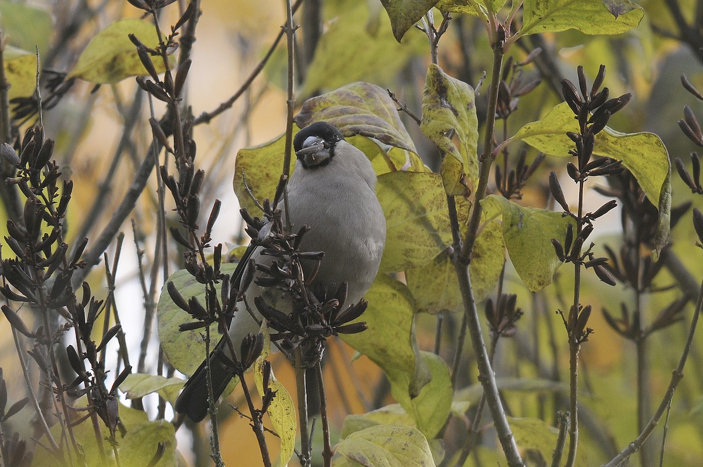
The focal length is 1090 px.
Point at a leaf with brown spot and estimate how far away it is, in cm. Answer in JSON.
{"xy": [449, 126], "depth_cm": 47.2}
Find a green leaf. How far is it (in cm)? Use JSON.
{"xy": [614, 147], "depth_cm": 47.1}
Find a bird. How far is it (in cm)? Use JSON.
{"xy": [330, 231], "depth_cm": 55.5}
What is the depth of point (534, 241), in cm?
46.2
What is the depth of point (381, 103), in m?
0.514
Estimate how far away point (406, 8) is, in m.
0.431
